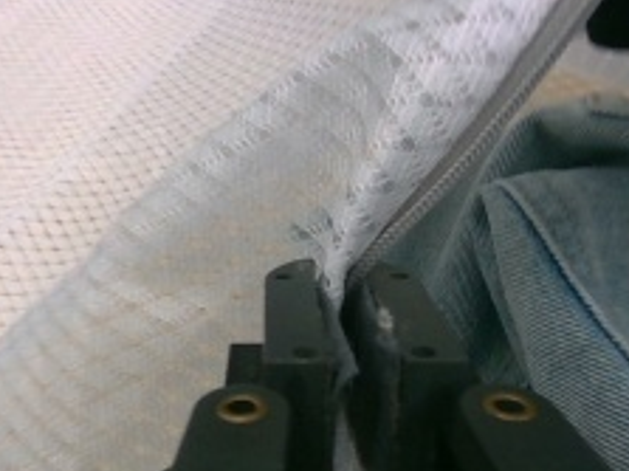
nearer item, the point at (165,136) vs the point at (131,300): point at (131,300)
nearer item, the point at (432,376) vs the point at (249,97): point at (432,376)
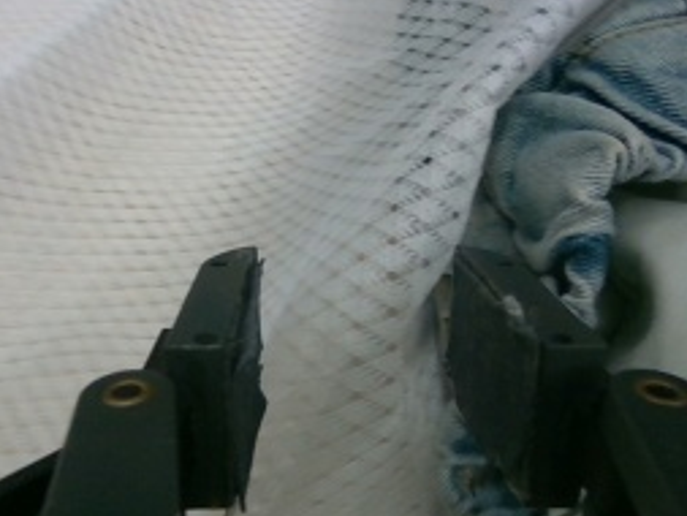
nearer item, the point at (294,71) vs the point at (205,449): point at (205,449)
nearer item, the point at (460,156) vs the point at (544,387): point at (544,387)
